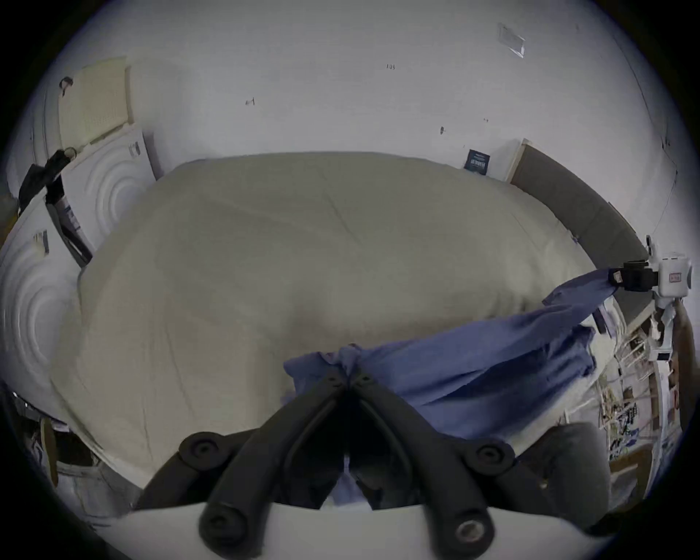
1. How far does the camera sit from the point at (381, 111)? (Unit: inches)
Around 30.4 in.
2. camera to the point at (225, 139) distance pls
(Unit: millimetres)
Around 760 mm.
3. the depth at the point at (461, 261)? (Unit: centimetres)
Around 39.6 cm.
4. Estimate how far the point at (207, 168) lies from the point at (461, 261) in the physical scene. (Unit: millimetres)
Around 987 mm.
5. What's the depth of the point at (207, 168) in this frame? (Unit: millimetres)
Around 659 mm.
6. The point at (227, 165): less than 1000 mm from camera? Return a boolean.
True
